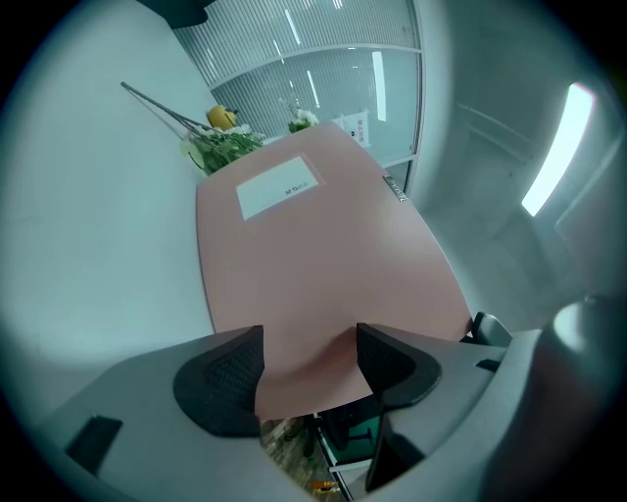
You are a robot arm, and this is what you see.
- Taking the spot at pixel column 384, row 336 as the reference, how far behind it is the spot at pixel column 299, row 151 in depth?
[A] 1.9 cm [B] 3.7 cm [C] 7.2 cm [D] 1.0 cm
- C
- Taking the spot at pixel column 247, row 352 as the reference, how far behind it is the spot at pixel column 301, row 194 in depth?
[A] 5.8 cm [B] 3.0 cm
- A
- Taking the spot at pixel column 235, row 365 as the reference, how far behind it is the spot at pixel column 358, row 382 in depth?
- 2.9 cm
